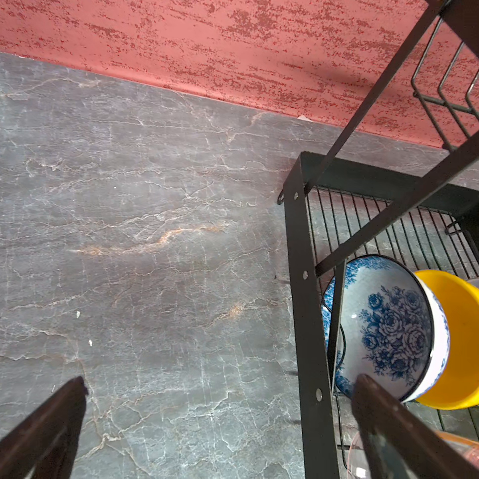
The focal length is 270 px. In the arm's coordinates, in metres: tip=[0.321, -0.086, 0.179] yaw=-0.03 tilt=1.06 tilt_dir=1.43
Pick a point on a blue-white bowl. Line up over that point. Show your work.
Blue-white bowl: pixel (393, 345)
Spot straight below the gripper: (177, 415)
Error right in the image ≈ 0.193 m
Error up in the image ≈ 0.050 m
Image right, in the arm's axes = (cos(yaw), sin(yaw)) = (cos(-0.03), sin(-0.03)) = (1.000, -0.030)
Image up, in the arm's axes = (-sin(yaw), cos(yaw)) = (0.030, 1.000)
Move = error right * image right + error up * image up = 0.193 * (1.000, -0.030) + 0.050 * (0.030, 1.000) = (0.195, 0.044) m
Target = tip + move = (0.321, -0.086) + (0.195, 0.044) = (0.516, -0.042) m
Length of the move = sqrt(0.195^2 + 0.044^2) = 0.200 m
Lined up already (within 0.02 m)? 0.200 >= 0.02, so no
